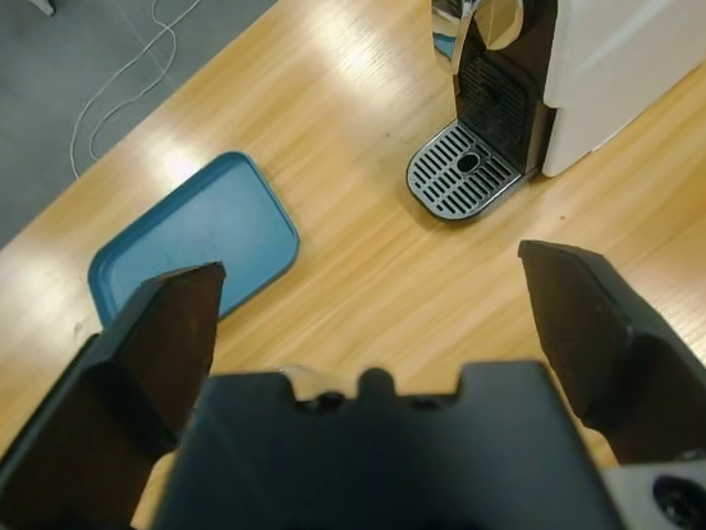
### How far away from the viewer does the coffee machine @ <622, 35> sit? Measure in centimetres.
20.9 cm.

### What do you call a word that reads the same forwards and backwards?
A word that reads the same both ways is called a palindrome.

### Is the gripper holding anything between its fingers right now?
No, it doesn't appear to be holding anything.

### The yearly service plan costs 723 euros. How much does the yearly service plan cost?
The yearly service plan costs 723 euros.

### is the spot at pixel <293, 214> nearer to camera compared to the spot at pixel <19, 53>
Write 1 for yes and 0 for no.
1

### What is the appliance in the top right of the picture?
It looks like a coffee machine.

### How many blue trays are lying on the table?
There is one blue tray on the table.

